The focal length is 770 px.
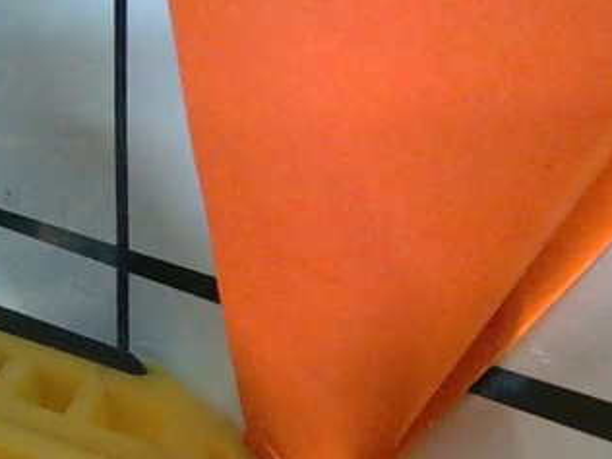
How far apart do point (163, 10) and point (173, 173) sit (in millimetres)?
25

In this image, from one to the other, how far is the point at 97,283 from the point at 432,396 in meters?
0.077

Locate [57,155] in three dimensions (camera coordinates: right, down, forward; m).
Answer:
(-0.047, -0.014, 0.149)

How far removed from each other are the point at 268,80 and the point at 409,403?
0.043 metres

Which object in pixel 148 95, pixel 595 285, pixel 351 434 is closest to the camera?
pixel 595 285

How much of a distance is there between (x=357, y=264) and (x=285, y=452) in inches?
1.26

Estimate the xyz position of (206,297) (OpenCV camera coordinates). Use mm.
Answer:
(-15, 11, 120)

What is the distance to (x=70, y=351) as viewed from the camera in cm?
11.8

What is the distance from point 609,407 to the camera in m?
0.073

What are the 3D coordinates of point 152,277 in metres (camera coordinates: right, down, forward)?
(-0.026, 0.008, 0.130)

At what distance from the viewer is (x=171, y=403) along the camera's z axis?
0.378 feet

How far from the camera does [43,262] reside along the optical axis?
15.8 centimetres

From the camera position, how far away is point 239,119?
10.2 cm

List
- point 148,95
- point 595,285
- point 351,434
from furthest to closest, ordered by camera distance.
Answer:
point 148,95 > point 351,434 > point 595,285

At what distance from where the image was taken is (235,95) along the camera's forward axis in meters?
0.101

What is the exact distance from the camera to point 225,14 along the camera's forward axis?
100 mm

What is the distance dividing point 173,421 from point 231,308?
0.019 metres

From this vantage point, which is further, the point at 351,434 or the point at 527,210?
the point at 351,434

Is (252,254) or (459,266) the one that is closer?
(459,266)

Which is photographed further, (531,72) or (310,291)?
(310,291)

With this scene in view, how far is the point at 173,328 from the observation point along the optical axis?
0.127 metres

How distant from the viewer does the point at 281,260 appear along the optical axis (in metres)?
0.100

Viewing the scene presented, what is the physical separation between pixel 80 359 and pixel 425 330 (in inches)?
2.25
